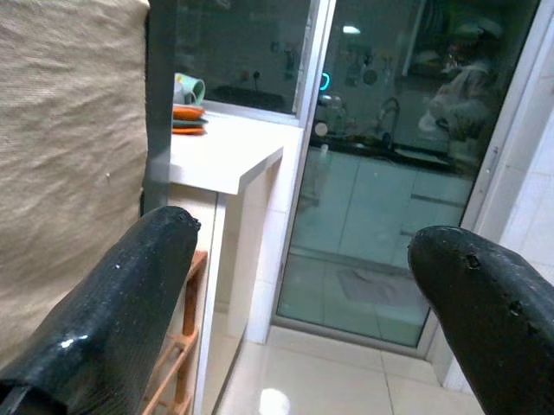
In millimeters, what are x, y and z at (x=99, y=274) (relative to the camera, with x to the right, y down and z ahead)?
(-33, 13, 65)

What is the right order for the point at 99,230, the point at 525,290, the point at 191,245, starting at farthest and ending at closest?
the point at 99,230
the point at 191,245
the point at 525,290

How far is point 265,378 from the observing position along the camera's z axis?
1118 millimetres

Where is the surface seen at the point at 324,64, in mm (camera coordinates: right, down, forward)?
(140, -428, 1072)

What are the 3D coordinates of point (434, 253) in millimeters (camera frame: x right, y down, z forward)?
(40, 13, 89)

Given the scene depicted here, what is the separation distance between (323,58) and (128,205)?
0.843m

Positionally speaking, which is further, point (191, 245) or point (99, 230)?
point (99, 230)

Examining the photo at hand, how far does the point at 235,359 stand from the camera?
116.2 cm

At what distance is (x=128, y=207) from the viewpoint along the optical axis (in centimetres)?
38.2

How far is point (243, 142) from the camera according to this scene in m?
0.949

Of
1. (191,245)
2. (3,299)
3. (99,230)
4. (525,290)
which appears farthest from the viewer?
(99,230)

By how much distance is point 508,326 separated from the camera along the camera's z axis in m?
0.065

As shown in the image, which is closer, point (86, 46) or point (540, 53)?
point (86, 46)

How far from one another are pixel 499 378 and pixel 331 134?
1.111 metres

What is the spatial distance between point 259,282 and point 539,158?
896mm

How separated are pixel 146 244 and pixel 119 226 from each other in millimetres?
326

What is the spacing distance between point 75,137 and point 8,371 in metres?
0.273

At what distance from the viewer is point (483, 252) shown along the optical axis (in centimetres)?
7.5

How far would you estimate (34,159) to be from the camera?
248mm

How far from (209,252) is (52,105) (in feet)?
1.459

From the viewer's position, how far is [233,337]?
0.999m

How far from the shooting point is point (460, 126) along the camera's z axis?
109.0cm
